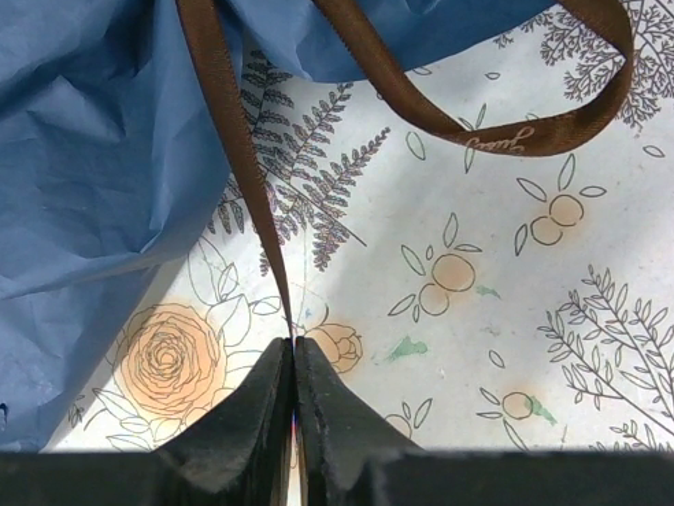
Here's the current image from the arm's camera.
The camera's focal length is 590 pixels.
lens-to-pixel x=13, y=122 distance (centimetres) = 15
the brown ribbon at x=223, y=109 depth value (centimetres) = 15
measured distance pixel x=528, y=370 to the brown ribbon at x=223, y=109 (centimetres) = 11
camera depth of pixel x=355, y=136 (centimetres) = 19
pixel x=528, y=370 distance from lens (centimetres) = 18
